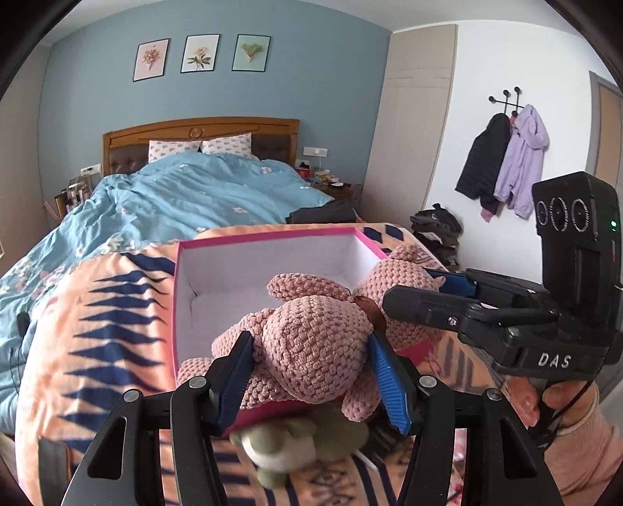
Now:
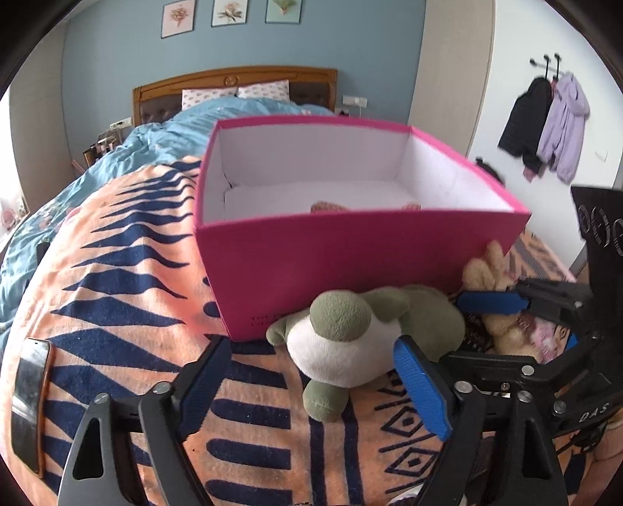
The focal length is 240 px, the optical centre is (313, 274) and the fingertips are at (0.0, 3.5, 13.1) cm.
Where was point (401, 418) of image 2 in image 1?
[322, 475]
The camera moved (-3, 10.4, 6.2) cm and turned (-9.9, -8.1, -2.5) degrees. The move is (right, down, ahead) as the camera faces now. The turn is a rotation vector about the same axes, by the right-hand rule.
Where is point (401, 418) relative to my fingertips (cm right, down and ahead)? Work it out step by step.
In image 1: (322, 475)
Lens distortion: too large to triangulate
Depth by eye ≈ 13.9 cm
Right of the camera ≈ 6.2 cm
Down from the camera ≈ 10.1 cm
From the fingertips = (right, down, depth) - fingertips = (6.2, 10.1, 13.9) - (0.0, 3.5, 13.1) = (6.2, 6.6, 0.8) cm
Between the fingers? no
